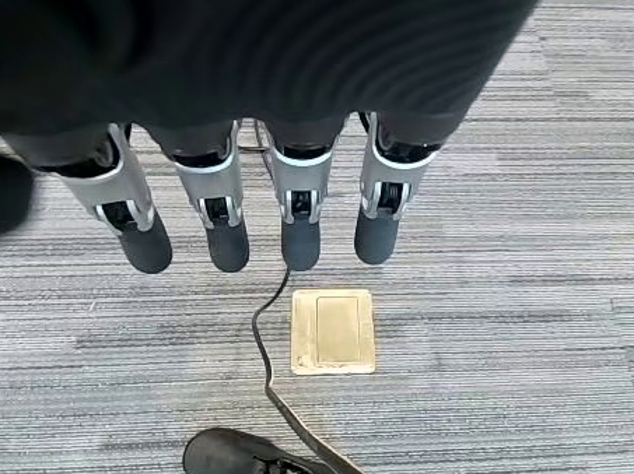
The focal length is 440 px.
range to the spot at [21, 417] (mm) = 581
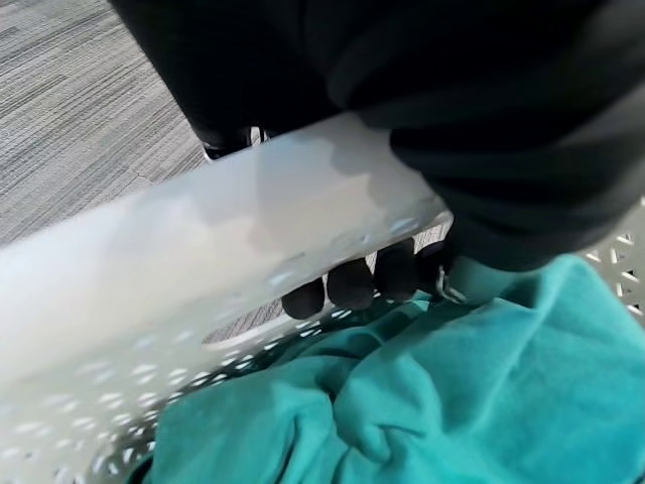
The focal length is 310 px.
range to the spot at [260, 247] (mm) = 67
